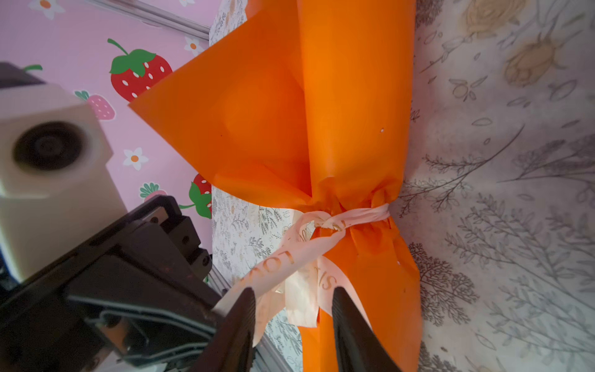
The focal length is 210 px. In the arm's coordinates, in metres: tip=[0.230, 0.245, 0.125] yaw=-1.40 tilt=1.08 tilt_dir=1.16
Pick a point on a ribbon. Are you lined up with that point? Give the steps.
Ribbon: pixel (304, 292)
Where the gripper would land if lowered straight down: (358, 277)
Offset right in the picture ≈ -0.032 m
Offset up in the picture ≈ -0.017 m
Picture right, in the arm's axes = (cos(yaw), sin(yaw)) = (cos(-1.40), sin(-1.40)) = (0.170, -0.985)
Picture up, in the arm's axes = (-sin(yaw), cos(yaw)) = (0.985, 0.170)
Move = offset right * picture right + offset up * picture up = -0.032 * (0.170, -0.985) + (-0.017) * (0.985, 0.170) = (-0.022, 0.029) m
Goal = tip + move = (0.230, 0.245) + (-0.022, 0.029) = (0.208, 0.274) m
Distance to move = sqrt((-0.022)^2 + 0.029^2) = 0.036 m
Lined up (within 0.02 m)? 0.036 >= 0.02, so no
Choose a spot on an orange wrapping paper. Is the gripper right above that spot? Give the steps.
Orange wrapping paper: pixel (310, 62)
Where the gripper would land if lowered straight down: (358, 277)
Offset right in the picture ≈ -0.020 m
Offset up in the picture ≈ 0.121 m
Picture right, in the arm's axes = (cos(yaw), sin(yaw)) = (cos(-1.40), sin(-1.40)) = (0.170, -0.985)
Picture up, in the arm's axes = (-sin(yaw), cos(yaw)) = (0.985, 0.170)
Move = offset right * picture right + offset up * picture up = -0.020 * (0.170, -0.985) + 0.121 * (0.985, 0.170) = (0.116, 0.040) m
Goal = tip + move = (0.230, 0.245) + (0.116, 0.040) = (0.346, 0.285) m
Distance to move = sqrt(0.116^2 + 0.040^2) = 0.123 m
Lined up (within 0.02 m)? 0.123 >= 0.02, so no
